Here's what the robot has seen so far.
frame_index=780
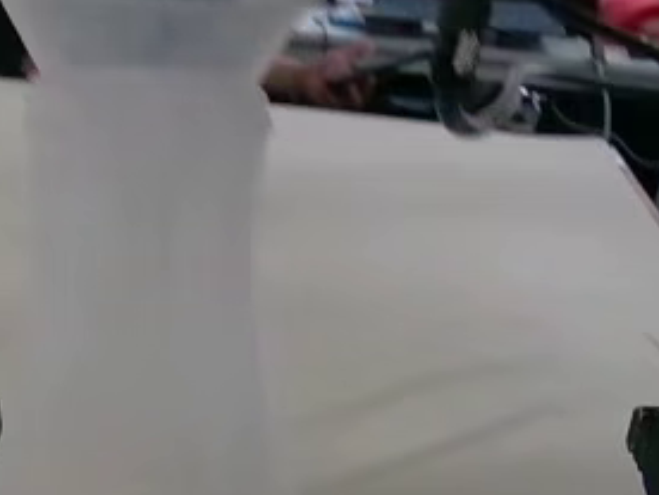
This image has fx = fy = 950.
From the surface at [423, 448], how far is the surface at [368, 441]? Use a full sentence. The real-world distance between the surface at [423, 448] and the surface at [368, 441] is approximately 0.7 inches.
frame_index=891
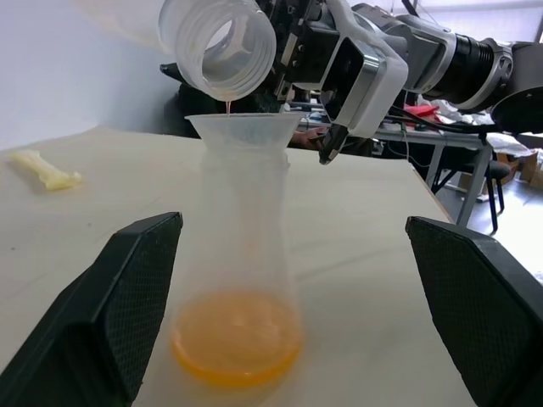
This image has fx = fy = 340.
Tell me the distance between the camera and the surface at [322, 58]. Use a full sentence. The camera sees the surface at [322, 58] at a depth of 6.9 inches.
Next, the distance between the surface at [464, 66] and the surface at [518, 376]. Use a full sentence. The distance separating the surface at [464, 66] and the surface at [518, 376] is roughly 10.6 inches.
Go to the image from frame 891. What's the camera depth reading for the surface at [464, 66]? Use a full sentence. In camera coordinates, the surface at [464, 66] has a depth of 10.3 inches.
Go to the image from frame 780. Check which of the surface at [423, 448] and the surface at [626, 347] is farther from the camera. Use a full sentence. From the camera's viewpoint, the farther of the surface at [423, 448] and the surface at [626, 347] is the surface at [626, 347].
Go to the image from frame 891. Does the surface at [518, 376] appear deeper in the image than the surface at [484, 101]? No
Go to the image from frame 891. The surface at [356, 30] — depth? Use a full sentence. The depth at the surface at [356, 30] is 6.5 inches.
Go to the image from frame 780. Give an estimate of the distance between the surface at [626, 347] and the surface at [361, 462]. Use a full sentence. The surface at [361, 462] lies at a distance from the surface at [626, 347] of about 6.3 inches.
